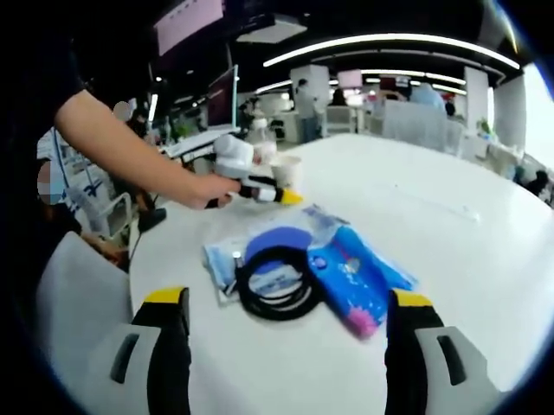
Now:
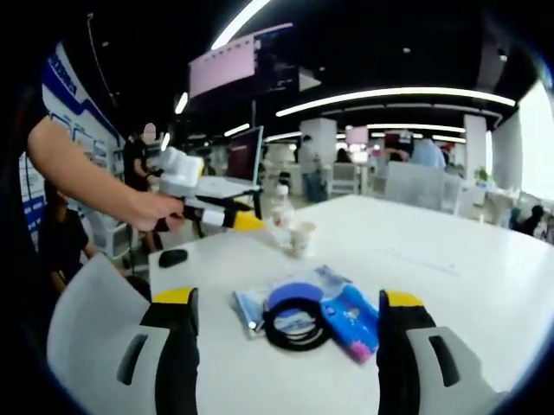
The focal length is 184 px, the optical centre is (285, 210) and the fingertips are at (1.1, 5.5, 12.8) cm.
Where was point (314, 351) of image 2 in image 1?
[301, 319]
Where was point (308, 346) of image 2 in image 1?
[293, 313]
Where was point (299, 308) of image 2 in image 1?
[281, 260]
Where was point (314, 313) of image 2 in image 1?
[301, 266]
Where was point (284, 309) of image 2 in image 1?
[262, 262]
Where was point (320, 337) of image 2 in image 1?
[308, 300]
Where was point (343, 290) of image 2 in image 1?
[336, 233]
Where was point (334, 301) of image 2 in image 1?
[325, 249]
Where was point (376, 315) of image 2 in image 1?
[382, 268]
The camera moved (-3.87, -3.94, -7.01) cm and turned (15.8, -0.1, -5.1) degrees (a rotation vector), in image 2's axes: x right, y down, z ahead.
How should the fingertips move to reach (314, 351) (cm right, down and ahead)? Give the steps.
Match in image 1: (301, 319)
Lens distortion: too large to triangulate
Estimated depth ≈ 20.9 cm
Right of the camera ≈ 4.3 cm
Down from the camera ≈ 20.7 cm
Offset = (right, down, depth) - fingertips = (4.3, 20.7, 20.9) - (1.1, 5.5, 12.8) = (3.2, 15.2, 8.1) cm
Between the fingers? no
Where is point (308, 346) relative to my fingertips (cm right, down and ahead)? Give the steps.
Match in image 1: (293, 313)
Lens distortion: too large to triangulate
Estimated depth ≈ 21.6 cm
Right of the camera ≈ 3.4 cm
Down from the camera ≈ 20.1 cm
Offset = (right, down, depth) - fingertips = (3.4, 20.1, 21.6) - (1.1, 5.5, 12.8) = (2.3, 14.6, 8.8) cm
Between the fingers? no
